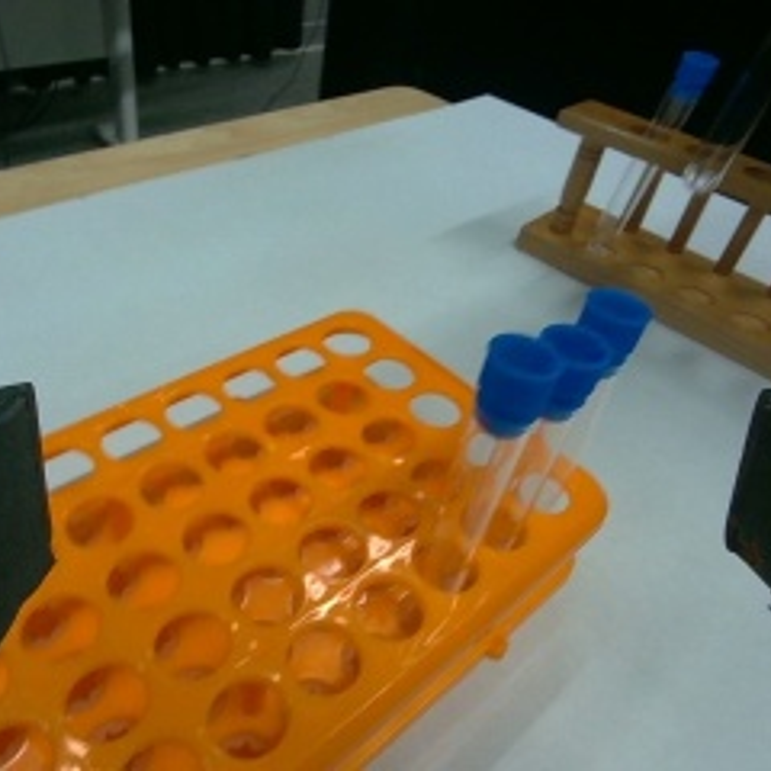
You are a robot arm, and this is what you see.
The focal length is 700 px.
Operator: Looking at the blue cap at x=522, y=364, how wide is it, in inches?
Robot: 0.5 inches
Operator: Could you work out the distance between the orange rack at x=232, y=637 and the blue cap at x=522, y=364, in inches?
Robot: 3.7 inches
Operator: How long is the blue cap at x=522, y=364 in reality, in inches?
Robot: 0.8 inches
